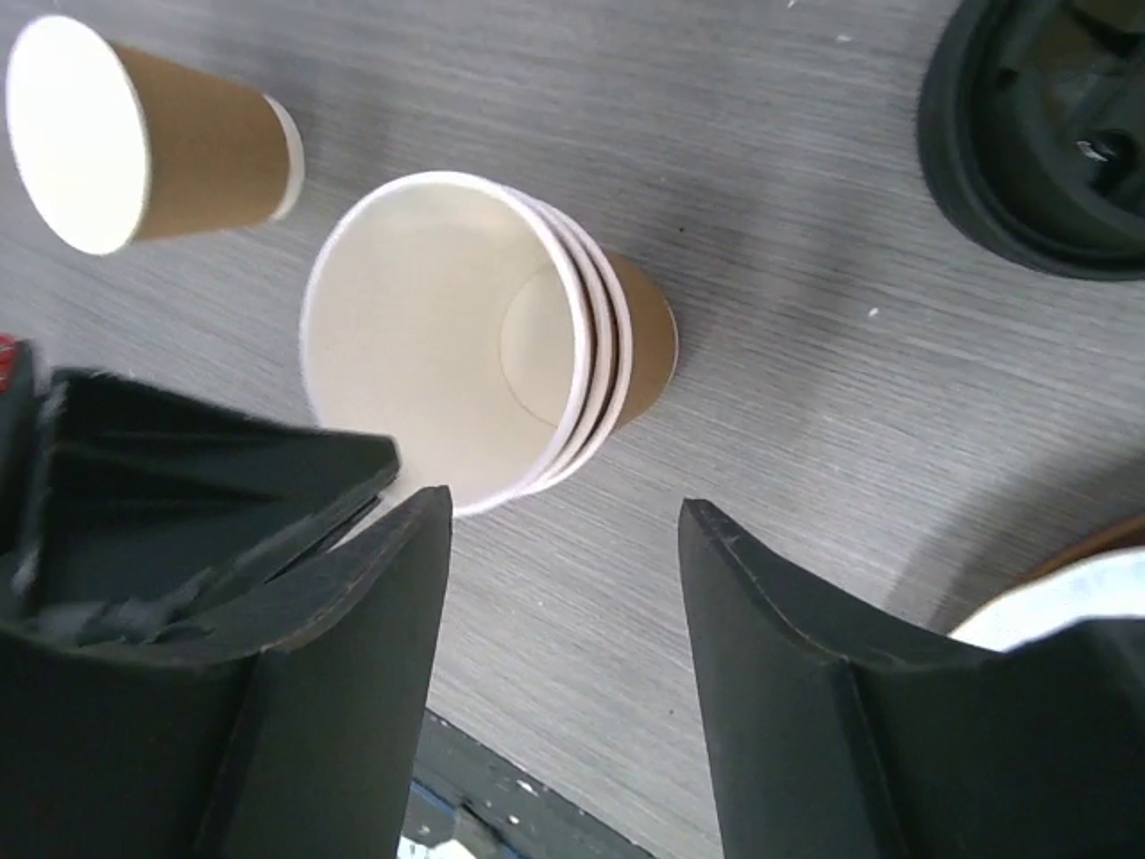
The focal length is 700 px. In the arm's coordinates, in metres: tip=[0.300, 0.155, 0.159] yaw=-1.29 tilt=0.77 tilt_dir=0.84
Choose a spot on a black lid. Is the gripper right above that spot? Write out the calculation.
Black lid: at (1031, 106)
Spot straight below the gripper: (738, 396)
Error right in the picture ≈ 0.080 m
Error up in the picture ≈ 0.085 m
Picture right, in the arm's axes = (cos(yaw), sin(yaw)) = (cos(-1.29), sin(-1.29)) = (0.277, -0.961)
Picture up, in the arm's axes = (-sin(yaw), cos(yaw)) = (0.961, 0.277)
Move = error right · picture right + error up · picture up = 0.080 · (0.277, -0.961) + 0.085 · (0.961, 0.277) = (0.104, -0.053) m
New position = tip + move = (0.300, 0.155) + (0.104, -0.053) = (0.404, 0.102) m
Distance to move = √(0.104² + (-0.053)²) = 0.117 m
Lined up (within 0.02 m)? 0.117 ≥ 0.02, so no
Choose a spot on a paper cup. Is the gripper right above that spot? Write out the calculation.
Paper cup: at (136, 144)
Spot straight below the gripper: (738, 396)
Error right in the picture ≈ -0.211 m
Error up in the picture ≈ 0.093 m
Picture right, in the arm's axes = (cos(yaw), sin(yaw)) = (cos(-1.29), sin(-1.29)) = (0.277, -0.961)
Picture up, in the arm's axes = (-sin(yaw), cos(yaw)) = (0.961, 0.277)
Move = error right · picture right + error up · picture up = -0.211 · (0.277, -0.961) + 0.093 · (0.961, 0.277) = (0.031, 0.229) m
New position = tip + move = (0.300, 0.155) + (0.031, 0.229) = (0.331, 0.384) m
Distance to move = √(0.031² + 0.229²) = 0.231 m
Lined up (within 0.02 m)? 0.231 ≥ 0.02, so no
